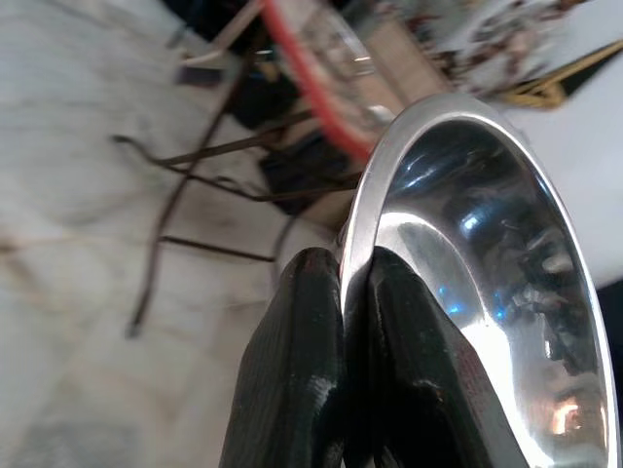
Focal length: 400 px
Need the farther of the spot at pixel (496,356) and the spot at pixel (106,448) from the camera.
the spot at pixel (106,448)

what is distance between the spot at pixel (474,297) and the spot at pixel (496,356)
~2.9 cm

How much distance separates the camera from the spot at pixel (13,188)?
~88.1 cm

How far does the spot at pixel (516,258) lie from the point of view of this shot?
~18.9 cm

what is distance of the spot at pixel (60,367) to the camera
~78.8 cm

